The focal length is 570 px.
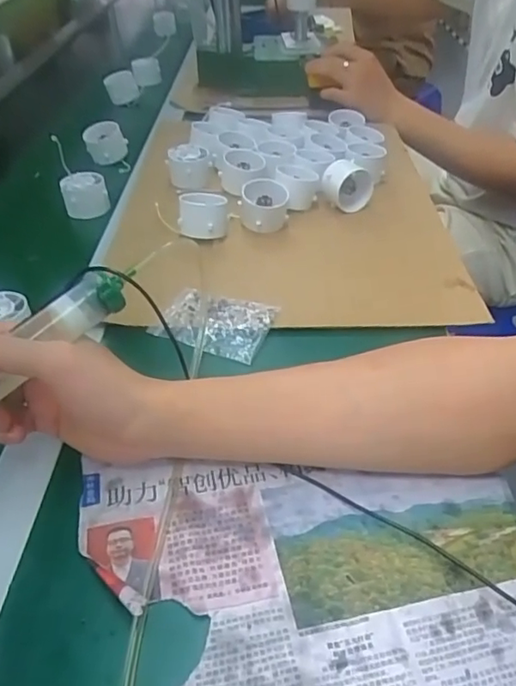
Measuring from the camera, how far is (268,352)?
0.488 meters

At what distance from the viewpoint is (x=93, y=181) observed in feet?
2.249

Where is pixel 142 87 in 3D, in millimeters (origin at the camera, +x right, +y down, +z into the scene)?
(-214, -477, 1095)

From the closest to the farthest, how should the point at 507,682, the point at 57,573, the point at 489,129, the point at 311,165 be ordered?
the point at 507,682
the point at 57,573
the point at 311,165
the point at 489,129

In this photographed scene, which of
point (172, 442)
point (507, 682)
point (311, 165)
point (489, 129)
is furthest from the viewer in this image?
point (489, 129)

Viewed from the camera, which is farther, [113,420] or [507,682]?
[113,420]

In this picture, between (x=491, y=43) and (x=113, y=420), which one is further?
(x=491, y=43)

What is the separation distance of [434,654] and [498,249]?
31.44 inches

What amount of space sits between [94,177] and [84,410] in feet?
1.402

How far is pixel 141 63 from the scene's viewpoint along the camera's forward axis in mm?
1073

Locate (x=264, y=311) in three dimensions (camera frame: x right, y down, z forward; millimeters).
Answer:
(6, -27, 509)

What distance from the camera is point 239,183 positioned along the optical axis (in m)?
0.688

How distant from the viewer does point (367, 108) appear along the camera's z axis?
3.075 ft

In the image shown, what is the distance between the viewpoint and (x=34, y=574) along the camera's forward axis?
325 millimetres

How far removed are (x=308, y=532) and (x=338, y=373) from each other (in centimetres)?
10.1

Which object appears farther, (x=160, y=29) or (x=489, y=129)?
(x=160, y=29)

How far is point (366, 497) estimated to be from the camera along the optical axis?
0.364 metres

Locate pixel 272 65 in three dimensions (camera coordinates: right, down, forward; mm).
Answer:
(25, -461, 971)

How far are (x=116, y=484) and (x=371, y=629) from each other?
0.589 ft

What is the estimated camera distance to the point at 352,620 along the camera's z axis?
0.303 metres

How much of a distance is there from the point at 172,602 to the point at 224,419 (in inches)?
4.24

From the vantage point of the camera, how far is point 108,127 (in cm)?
81.2

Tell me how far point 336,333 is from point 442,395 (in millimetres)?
154
